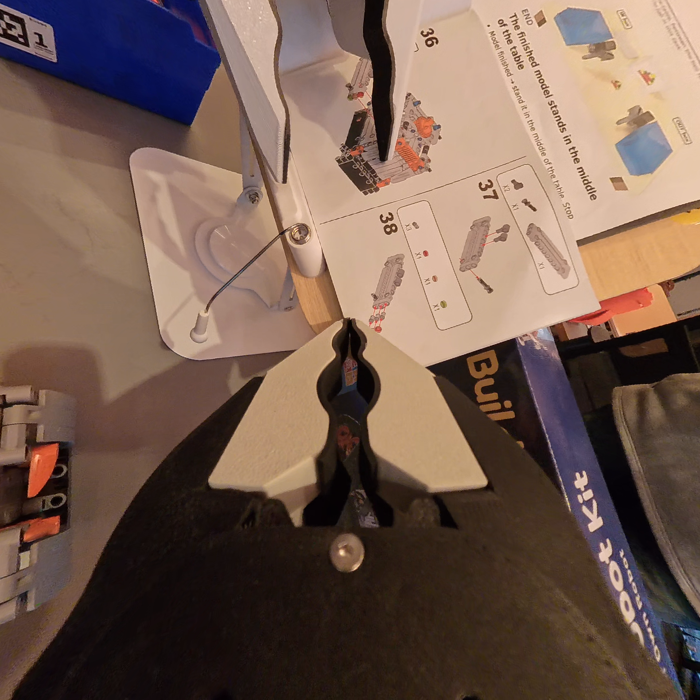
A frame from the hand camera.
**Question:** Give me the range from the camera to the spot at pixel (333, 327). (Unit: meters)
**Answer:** 0.122 meters or so.

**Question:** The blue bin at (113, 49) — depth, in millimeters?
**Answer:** The depth is 252 millimeters.

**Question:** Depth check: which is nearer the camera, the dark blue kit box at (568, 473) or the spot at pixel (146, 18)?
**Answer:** Going with the dark blue kit box at (568, 473).

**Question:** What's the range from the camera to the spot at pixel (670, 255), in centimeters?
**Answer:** 15.2 centimeters or so.

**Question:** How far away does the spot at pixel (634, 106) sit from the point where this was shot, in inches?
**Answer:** Approximately 6.2 inches.

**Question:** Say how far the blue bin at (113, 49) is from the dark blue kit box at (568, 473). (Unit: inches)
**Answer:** Just about 18.1 inches.

